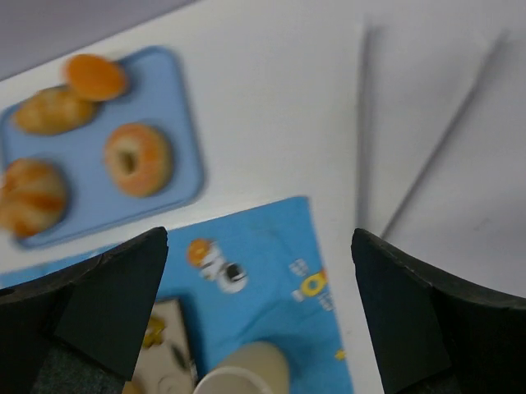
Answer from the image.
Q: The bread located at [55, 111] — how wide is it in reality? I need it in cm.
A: The bread located at [55, 111]: about 6.0 cm.
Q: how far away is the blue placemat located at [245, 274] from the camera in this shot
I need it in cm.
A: Its depth is about 37.8 cm.
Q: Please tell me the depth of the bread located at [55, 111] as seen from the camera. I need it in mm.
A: Looks like 417 mm.
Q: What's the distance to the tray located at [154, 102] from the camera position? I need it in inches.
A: Close to 16.4 in.
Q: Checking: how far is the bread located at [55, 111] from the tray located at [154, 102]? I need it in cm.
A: Close to 13.1 cm.
